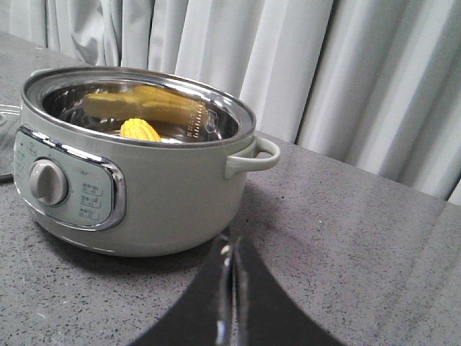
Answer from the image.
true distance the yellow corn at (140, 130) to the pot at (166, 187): 13.2 cm.
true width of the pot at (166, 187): 21.6 cm.
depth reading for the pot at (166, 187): 30.5 cm.
